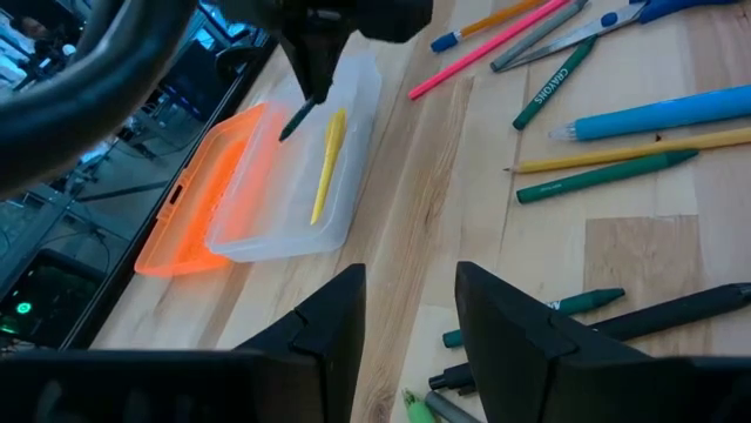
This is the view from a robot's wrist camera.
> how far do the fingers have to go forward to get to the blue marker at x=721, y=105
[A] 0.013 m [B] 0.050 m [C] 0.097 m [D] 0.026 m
C
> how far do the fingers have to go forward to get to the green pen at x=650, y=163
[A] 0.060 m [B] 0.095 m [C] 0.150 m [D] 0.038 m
B
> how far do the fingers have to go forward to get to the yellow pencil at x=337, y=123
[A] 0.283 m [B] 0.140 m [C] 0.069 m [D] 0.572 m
A
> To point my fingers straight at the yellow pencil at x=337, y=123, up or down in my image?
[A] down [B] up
B
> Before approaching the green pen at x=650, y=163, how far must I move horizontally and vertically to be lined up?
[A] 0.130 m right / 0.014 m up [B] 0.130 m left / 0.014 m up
A
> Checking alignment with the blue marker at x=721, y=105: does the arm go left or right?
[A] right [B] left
A
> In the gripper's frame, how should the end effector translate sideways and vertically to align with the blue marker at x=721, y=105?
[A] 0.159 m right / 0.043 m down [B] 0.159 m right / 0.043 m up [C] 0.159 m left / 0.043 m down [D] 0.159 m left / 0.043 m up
B
